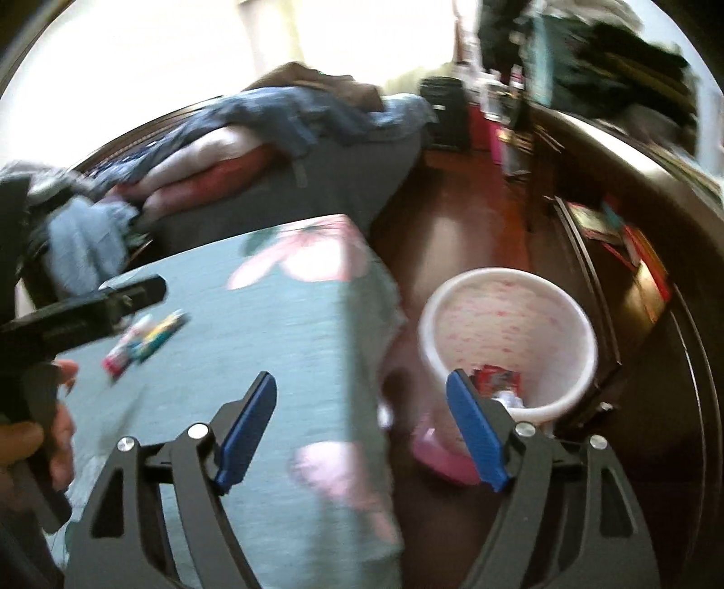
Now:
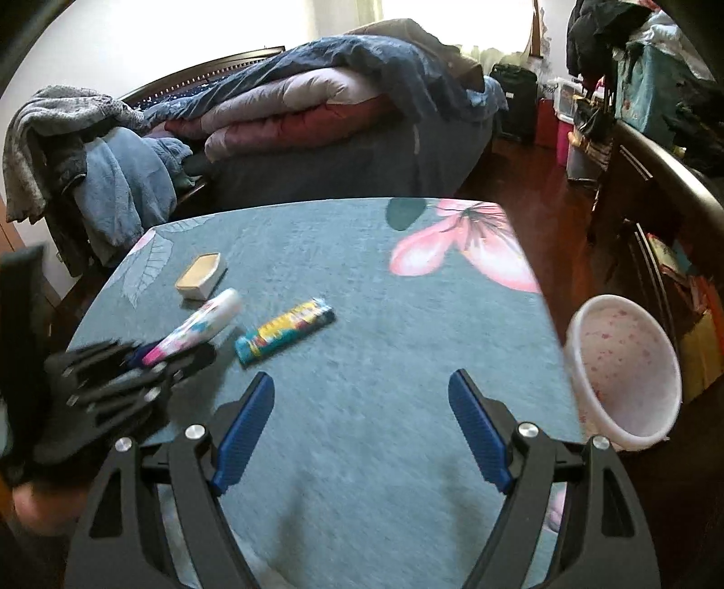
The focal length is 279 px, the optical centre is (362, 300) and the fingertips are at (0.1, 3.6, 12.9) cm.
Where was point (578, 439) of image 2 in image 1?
[336, 397]
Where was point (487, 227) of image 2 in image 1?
[317, 236]
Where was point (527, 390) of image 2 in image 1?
[295, 358]
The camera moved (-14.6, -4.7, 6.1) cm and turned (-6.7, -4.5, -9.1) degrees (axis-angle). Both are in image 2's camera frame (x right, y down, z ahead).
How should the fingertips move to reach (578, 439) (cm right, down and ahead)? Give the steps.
In image 1: (336, 397)
Lens distortion: too large to triangulate
Depth by eye ≈ 12.0 cm
Right of the camera ≈ 13.7 cm
Down from the camera ≈ 8.8 cm
From the fingertips = (right, down, depth) - fingertips = (13.7, 8.8, 12.0) - (0.1, 3.6, 12.9) = (13.6, 5.2, -0.9) cm
Between the fingers? no
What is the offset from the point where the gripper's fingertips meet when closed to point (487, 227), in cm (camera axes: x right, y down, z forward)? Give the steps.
In image 1: (317, 236)
Lens distortion: too large to triangulate
Depth by eye ≈ 27.1 cm
Right of the camera ≈ 13.4 cm
Down from the camera ≈ -7.9 cm
From the fingertips = (right, down, depth) - fingertips = (13.4, -7.9, 27.1) - (0.1, 3.6, 12.9) = (13.3, -11.5, 14.2) cm
Between the fingers? no
